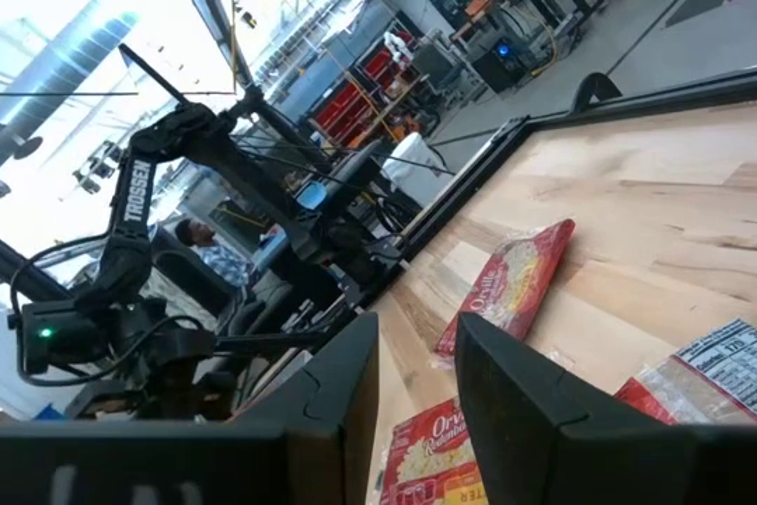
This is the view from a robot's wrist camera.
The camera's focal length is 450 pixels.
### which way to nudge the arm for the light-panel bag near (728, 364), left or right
right

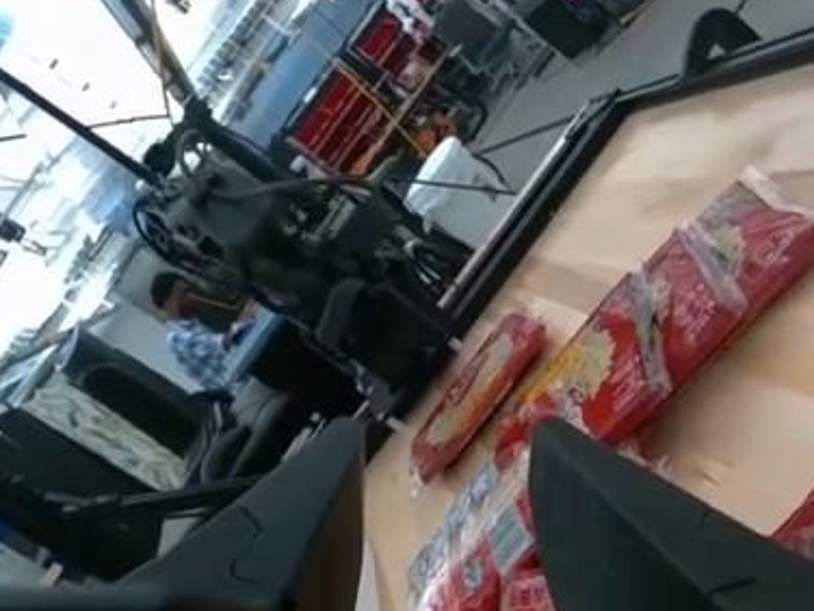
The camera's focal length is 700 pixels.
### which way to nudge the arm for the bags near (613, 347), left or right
right

